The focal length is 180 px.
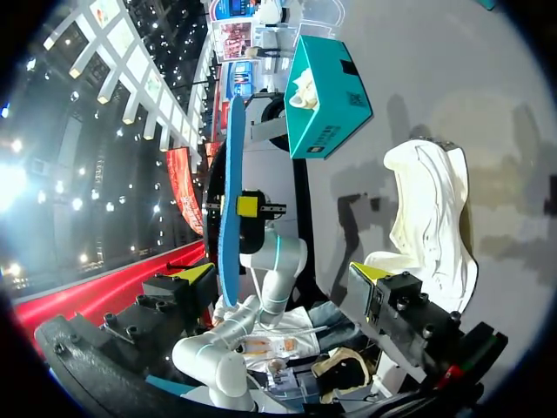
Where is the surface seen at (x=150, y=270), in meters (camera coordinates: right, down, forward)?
(-4.349, 2.301, 4.603)

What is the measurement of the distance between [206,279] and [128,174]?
640.5cm

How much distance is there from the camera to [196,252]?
616.3cm

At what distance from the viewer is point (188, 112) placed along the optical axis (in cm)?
636.6

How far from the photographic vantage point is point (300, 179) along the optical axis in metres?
2.771

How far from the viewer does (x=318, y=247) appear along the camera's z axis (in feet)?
2.970

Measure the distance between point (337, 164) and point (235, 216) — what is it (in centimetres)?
50.2

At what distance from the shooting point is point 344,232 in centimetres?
60.1

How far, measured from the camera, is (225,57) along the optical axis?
17.892 ft

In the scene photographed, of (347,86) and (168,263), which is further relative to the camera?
(168,263)

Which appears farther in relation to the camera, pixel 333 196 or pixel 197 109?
pixel 197 109

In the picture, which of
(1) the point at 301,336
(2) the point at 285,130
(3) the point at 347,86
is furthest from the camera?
(1) the point at 301,336

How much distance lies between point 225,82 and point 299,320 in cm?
789.5

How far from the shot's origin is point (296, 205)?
8.963ft

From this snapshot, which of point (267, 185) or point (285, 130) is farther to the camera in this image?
point (267, 185)

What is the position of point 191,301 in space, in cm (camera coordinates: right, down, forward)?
(-4.6, 5.1, 7.5)

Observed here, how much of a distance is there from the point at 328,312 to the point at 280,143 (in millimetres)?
2351

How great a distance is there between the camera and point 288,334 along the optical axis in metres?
0.953

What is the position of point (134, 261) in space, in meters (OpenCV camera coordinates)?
(-4.664, 1.932, 4.191)

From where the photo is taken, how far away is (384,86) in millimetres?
305

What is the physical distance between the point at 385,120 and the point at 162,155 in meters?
7.349

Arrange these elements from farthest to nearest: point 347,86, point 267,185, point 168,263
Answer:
point 168,263
point 267,185
point 347,86

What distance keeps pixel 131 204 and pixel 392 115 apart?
645.7 cm
